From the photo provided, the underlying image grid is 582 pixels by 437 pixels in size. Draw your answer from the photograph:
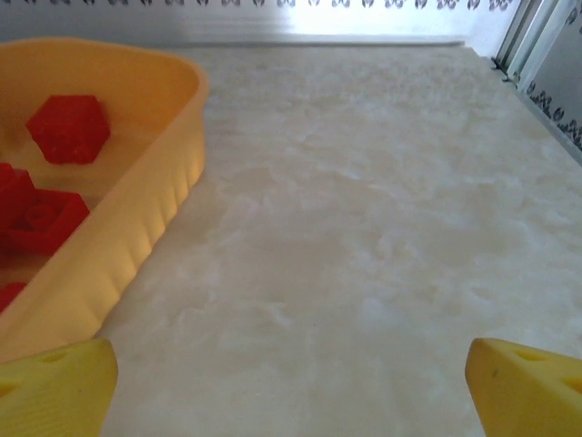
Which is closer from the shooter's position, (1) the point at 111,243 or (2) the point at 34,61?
(1) the point at 111,243

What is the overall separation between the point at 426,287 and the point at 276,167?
131 mm

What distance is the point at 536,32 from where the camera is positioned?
1.289 ft

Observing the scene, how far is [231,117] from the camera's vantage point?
302mm

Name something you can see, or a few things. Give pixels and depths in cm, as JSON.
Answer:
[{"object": "tub wall", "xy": [136, 237], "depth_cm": 17.5}]

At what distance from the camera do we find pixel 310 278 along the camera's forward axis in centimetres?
20.0

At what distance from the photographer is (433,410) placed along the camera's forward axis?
156 mm

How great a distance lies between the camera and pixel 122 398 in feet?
0.51

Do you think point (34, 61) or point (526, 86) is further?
point (526, 86)

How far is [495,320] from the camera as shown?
0.608 ft

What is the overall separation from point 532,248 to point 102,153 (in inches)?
11.69

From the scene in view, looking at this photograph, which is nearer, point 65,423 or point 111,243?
point 65,423

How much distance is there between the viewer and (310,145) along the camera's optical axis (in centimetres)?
28.0

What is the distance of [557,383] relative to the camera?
6.7cm

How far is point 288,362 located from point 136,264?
9.2cm

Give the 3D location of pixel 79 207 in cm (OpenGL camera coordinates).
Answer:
(-11.9, 0.9, -19.9)

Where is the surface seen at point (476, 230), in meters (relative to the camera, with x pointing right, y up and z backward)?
(0.118, -0.005, -0.226)

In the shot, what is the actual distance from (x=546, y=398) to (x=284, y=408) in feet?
0.37
